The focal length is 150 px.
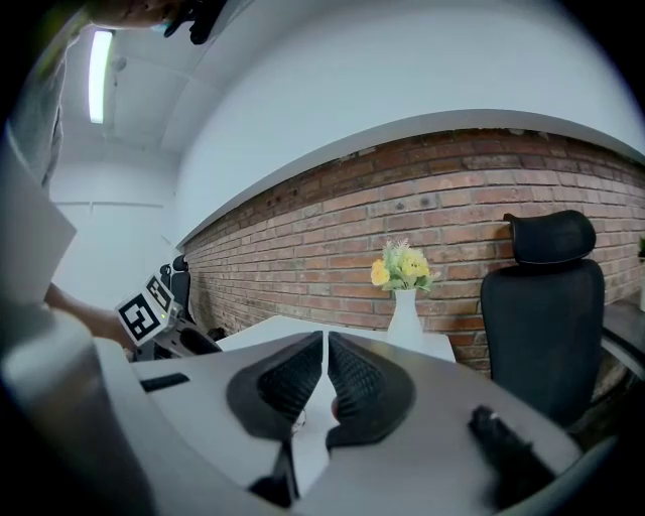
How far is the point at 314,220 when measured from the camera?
0.659 metres

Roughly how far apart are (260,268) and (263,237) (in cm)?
19.0

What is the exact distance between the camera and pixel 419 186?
0.438 m

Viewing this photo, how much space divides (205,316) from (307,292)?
1.850 m

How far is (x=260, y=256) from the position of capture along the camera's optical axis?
2.863 ft

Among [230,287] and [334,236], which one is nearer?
[334,236]

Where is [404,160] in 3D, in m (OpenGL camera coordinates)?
(0.286, 0.345, -0.451)

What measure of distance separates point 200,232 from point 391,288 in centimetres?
201.5

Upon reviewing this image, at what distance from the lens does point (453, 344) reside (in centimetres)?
39.8

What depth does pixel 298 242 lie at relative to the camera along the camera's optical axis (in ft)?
2.338

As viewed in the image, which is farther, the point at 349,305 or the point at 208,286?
the point at 208,286

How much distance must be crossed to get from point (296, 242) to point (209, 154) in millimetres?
1299

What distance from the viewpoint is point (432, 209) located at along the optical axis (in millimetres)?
426

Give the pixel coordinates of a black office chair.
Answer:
(544, 293)

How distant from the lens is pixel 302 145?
0.496 metres

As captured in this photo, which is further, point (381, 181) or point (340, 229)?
point (340, 229)

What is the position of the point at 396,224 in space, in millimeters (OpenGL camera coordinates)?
(249, 115, -489)

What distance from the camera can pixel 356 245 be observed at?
1.868 ft
